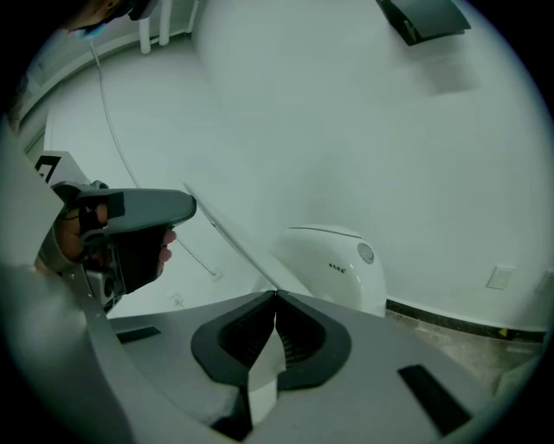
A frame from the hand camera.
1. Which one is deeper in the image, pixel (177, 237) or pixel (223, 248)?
Pixel (223, 248).
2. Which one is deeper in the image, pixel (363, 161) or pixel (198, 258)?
Pixel (198, 258).
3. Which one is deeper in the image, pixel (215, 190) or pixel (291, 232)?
Pixel (215, 190).
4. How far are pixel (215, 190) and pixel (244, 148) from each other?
0.37 metres.
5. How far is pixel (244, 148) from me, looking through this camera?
0.87 metres.
